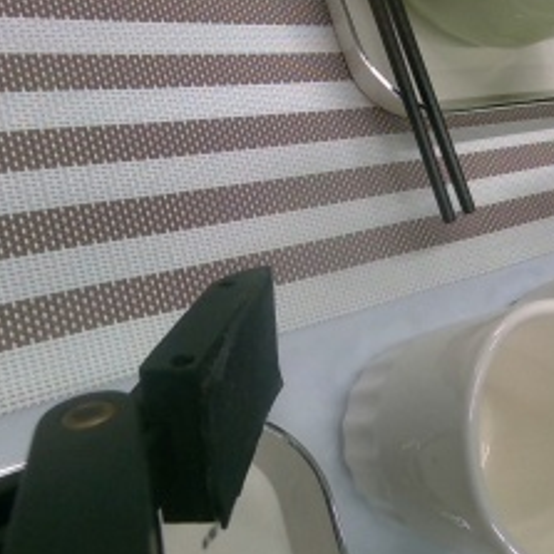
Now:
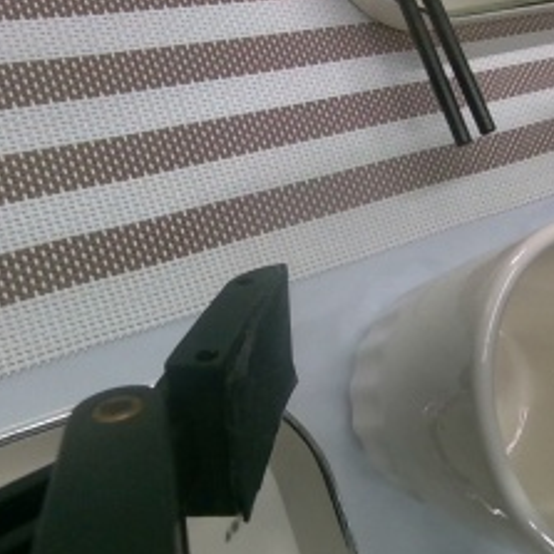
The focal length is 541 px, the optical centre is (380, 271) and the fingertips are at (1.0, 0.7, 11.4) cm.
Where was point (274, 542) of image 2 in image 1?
[269, 553]
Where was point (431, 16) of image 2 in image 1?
[427, 111]
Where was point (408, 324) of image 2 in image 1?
[401, 372]
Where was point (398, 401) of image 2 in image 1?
[389, 435]
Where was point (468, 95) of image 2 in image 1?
[452, 175]
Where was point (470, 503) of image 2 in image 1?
[444, 520]
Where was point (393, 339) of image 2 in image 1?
[387, 384]
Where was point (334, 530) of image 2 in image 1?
[329, 542]
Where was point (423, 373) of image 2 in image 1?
[416, 413]
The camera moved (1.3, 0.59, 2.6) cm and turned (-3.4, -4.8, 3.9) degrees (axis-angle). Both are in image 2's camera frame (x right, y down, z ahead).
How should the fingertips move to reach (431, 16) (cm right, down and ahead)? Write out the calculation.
In image 1: (427, 111)
Lens distortion: small
Corrected for the turn = (427, 111) rotated by (3.4, 4.8, -3.9) degrees = (462, 69)
Shift in y = 69 - 16 = 53 px
Pixels from centre = 69 - 271 = -202 px
Depth = (focal length * move down - pixels from centre * move ahead) / shift = (541 * 0.59 - (-202) * 2.6) / 53 = (319.19 - (-525.2)) / 53 = 844.39 / 53 = 15.9 cm
Right of the camera = (x - centre x) * depth / focal length = (431 - 380) * 15.9 / 541 = 1.5 cm
Down from the camera = (y - centre y) * depth / focal length = (16 - 271) * 15.9 / 541 = -7.5 cm
From the fingertips = (right, down, depth) - fingertips = (1.5, -7.5, 15.9) - (1.0, 0.7, 11.4) = (0.5, -8.2, 4.5) cm
Between the fingers? no
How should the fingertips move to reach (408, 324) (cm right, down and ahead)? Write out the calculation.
In image 1: (401, 372)
Lens distortion: small
Corrected for the turn = (401, 372) rotated by (3.4, 4.8, -3.9) degrees = (452, 337)
Shift in x = 452 - 408 = 44 px
Pixels from centre = 452 - 380 = 72 px
Depth = (focal length * move right - pixels from centre * move ahead) / shift = (541 * 1.3 - 72 * 2.6) / 44 = (703.3 - 187.2) / 44 = 516.1 / 44 = 11.7 cm
Right of the camera = (x - centre x) * depth / focal length = (408 - 380) * 11.7 / 541 = 0.6 cm
Down from the camera = (y - centre y) * depth / focal length = (324 - 271) * 11.7 / 541 = 1.1 cm
From the fingertips = (right, down, depth) - fingertips = (0.6, 1.1, 11.7) - (1.0, 0.7, 11.4) = (-0.4, 0.4, 0.3) cm
Between the fingers? yes
